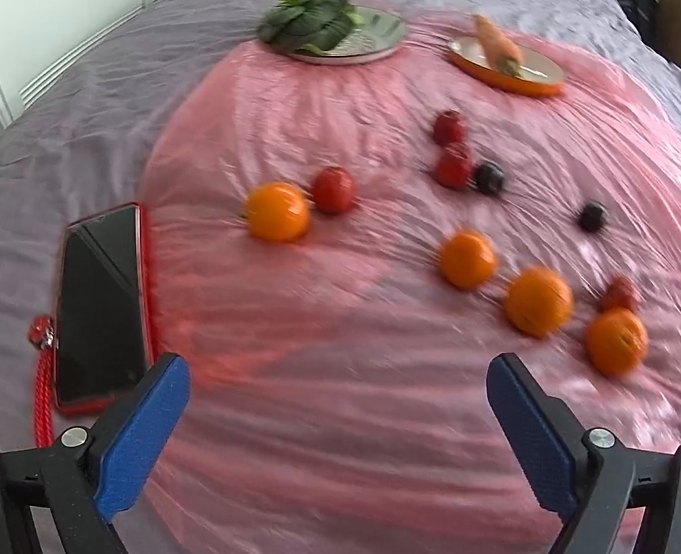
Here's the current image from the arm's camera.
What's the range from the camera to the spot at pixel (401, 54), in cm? The spot at pixel (401, 54) sits about 43.4 centimeters away.
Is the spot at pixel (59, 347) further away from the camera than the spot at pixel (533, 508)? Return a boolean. True
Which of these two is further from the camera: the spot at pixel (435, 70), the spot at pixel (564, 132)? The spot at pixel (435, 70) lies farther out.
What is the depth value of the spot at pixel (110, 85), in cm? Its depth is about 36.3 centimeters.
